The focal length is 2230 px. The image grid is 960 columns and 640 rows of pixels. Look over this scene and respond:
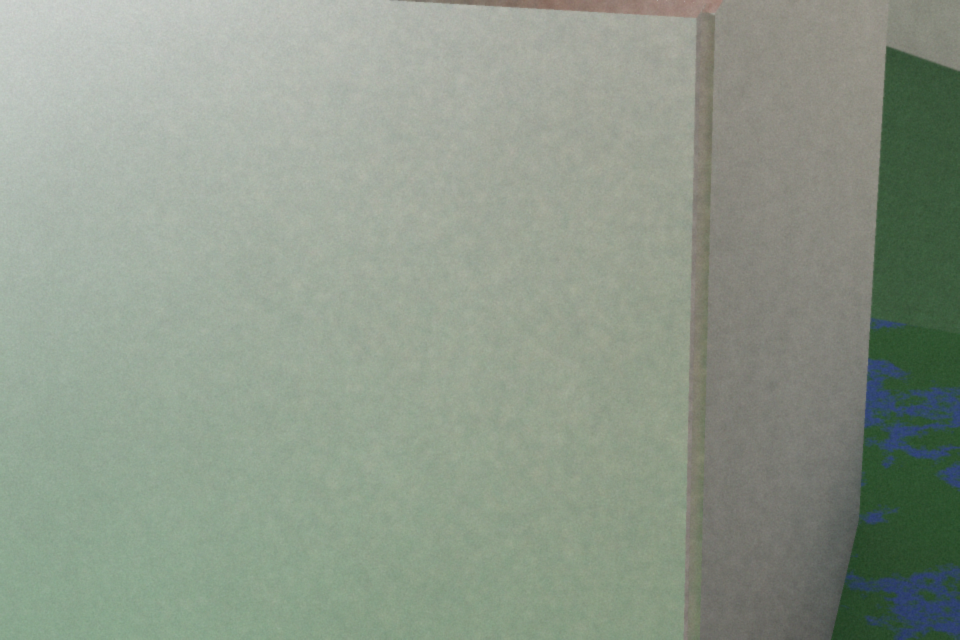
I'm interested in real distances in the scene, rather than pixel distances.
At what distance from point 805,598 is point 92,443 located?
0.38m

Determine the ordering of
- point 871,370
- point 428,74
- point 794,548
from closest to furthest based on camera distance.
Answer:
1. point 428,74
2. point 794,548
3. point 871,370

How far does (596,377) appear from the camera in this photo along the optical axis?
23.47 inches

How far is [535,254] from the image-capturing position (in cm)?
58.6

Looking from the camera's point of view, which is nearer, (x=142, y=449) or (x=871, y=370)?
(x=142, y=449)

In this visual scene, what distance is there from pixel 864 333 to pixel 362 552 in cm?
51.5

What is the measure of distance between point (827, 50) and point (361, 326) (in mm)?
279

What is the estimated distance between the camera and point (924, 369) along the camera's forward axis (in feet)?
4.39

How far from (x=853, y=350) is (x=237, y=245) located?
1.639ft

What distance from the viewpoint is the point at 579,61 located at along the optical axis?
56.1cm

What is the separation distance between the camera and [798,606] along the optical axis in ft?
2.95

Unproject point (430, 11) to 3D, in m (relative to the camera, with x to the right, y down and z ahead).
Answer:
(-0.013, -0.078, 0.566)

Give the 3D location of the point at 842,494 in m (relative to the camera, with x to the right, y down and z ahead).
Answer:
(0.172, 0.083, 1.059)

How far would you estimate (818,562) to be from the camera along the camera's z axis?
96.8 centimetres

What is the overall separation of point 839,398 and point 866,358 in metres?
0.14

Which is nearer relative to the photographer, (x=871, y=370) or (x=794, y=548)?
(x=794, y=548)

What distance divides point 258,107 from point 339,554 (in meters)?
0.14

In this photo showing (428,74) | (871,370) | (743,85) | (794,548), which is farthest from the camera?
(871,370)

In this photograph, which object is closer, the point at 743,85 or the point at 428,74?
the point at 428,74

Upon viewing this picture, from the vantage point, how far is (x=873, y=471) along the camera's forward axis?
122.4 centimetres

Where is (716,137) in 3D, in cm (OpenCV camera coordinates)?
(6.1, -4.7, 57.4)

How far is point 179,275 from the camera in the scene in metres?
0.62

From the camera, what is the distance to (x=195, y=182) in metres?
0.60
